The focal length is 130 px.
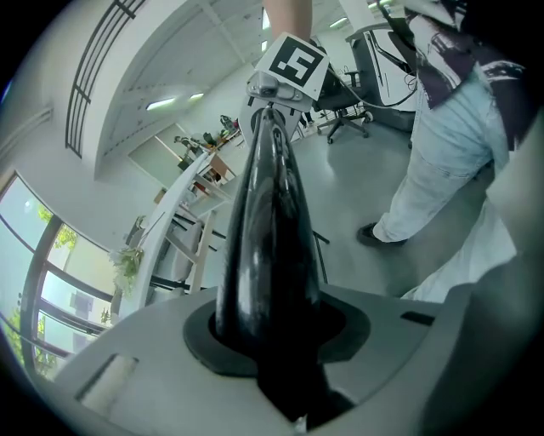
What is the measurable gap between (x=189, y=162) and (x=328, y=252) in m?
5.552

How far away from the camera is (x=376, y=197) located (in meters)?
0.775

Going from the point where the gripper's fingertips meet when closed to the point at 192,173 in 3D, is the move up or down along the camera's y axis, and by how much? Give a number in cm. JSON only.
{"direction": "up", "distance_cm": 22.7}

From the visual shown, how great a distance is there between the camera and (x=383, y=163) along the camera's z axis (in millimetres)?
863

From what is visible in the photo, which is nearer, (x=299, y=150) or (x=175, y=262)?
(x=175, y=262)

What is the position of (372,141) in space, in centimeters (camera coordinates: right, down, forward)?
(102.4, -76.6, 103.5)

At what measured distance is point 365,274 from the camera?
0.596 metres

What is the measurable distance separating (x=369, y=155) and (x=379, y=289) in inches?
43.95

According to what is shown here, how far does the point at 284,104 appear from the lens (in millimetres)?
157

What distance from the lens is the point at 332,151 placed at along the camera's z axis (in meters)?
1.256

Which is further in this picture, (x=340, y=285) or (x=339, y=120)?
(x=339, y=120)

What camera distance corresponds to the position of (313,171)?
1243 millimetres

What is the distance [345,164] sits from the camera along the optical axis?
107.3cm

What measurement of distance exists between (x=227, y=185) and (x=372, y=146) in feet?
7.808

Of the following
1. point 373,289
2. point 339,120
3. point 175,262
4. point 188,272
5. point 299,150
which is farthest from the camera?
point 299,150

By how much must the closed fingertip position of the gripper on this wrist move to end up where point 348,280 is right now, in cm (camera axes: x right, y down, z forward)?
(41.3, 31.6, 51.8)

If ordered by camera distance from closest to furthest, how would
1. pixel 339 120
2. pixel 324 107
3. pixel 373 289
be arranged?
pixel 373 289
pixel 324 107
pixel 339 120

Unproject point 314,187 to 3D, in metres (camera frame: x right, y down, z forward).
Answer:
(0.369, -0.251, 1.120)

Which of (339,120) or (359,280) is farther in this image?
(339,120)

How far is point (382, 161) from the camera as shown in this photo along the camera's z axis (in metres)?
0.875

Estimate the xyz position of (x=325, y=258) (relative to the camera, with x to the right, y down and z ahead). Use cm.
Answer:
(33.0, 27.3, 76.3)

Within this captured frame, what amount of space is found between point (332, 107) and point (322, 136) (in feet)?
1.923

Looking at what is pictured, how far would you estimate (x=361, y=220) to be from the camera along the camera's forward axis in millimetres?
760

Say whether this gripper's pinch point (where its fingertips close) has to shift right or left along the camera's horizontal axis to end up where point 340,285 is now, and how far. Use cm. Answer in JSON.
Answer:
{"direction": "right", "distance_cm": 37.0}

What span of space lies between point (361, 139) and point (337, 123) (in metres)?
0.332

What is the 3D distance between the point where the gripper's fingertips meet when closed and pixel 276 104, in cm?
22.5

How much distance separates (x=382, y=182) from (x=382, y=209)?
9.64 inches
